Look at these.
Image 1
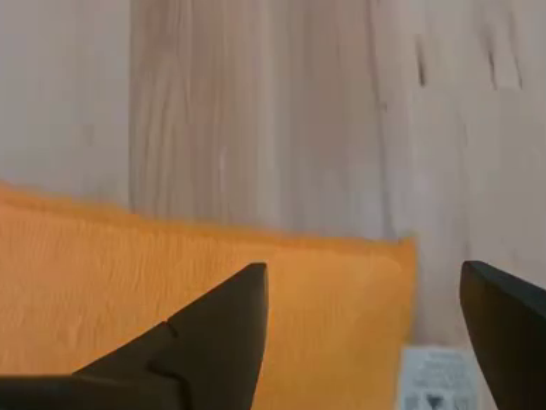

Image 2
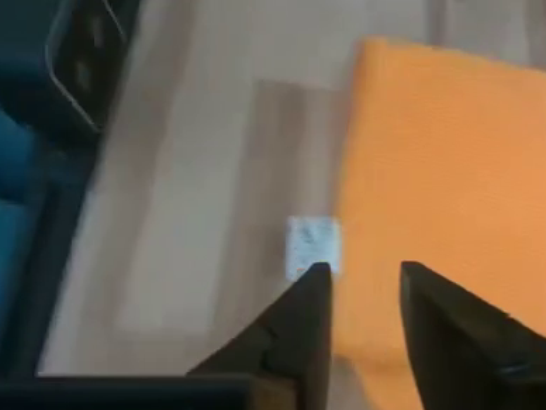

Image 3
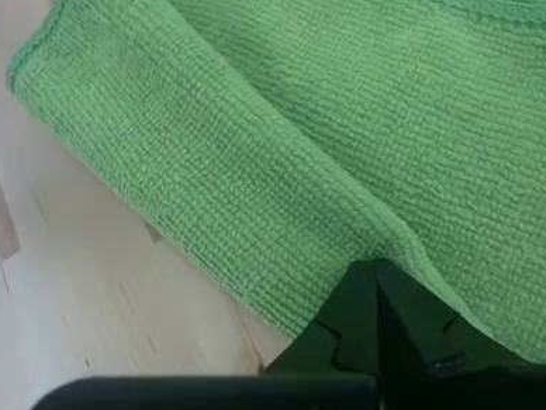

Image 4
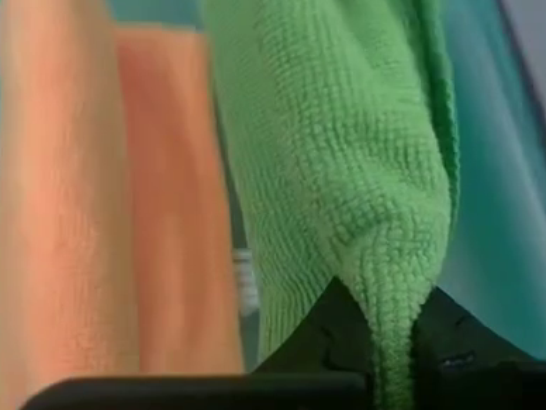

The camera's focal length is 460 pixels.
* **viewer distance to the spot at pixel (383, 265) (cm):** 8.5
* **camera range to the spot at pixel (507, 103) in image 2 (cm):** 20.4
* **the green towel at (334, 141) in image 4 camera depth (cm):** 10.0
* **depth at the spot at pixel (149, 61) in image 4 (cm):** 16.9
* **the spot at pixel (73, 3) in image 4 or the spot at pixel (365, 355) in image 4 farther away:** spot at pixel (73, 3) in image 4
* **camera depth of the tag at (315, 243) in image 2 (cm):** 18.3
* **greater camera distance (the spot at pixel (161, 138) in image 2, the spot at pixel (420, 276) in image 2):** spot at pixel (161, 138) in image 2
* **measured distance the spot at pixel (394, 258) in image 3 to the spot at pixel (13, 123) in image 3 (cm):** 14.5
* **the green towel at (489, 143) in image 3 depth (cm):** 11.0
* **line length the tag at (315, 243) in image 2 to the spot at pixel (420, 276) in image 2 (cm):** 9.2
